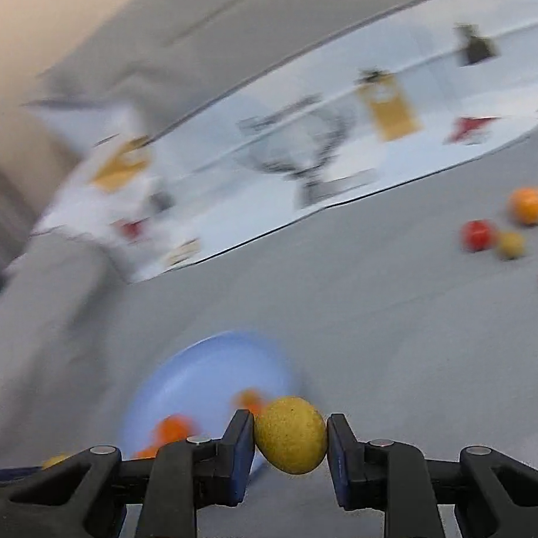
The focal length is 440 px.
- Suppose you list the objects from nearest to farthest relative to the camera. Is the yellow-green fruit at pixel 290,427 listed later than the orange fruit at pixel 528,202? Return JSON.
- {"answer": "no"}
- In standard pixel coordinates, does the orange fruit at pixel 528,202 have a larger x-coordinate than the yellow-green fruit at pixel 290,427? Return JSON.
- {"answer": "yes"}
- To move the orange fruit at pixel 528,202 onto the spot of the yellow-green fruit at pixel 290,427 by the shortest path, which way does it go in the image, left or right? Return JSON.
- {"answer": "left"}
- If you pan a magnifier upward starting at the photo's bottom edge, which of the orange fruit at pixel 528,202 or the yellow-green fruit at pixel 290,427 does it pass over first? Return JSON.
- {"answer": "the yellow-green fruit"}
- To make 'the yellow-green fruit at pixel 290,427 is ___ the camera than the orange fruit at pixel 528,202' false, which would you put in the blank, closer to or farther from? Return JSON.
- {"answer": "farther from"}
